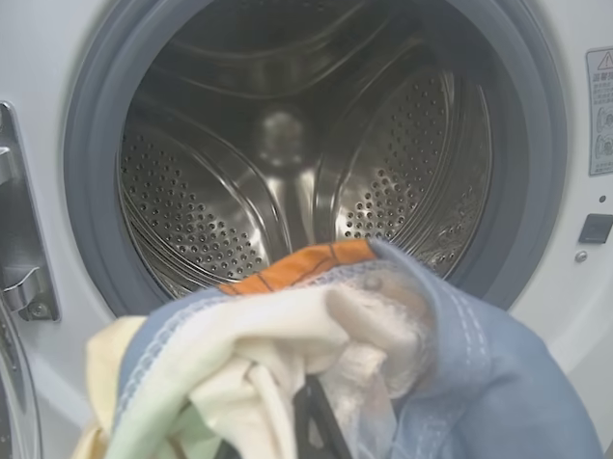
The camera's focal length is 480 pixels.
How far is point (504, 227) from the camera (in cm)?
34.7
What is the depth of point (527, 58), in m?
0.276
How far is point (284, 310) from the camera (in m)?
0.087
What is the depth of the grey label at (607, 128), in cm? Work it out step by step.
Physical size ~ 7.9 cm
Endpoints: (605, 48), (609, 173)
Apparent size = sqrt((609 - 605)**2 + (173 - 48)**2) = 125 px
Distance = focal length * physical size / apparent size = 480 * 7.9 / 125 = 30.3 cm
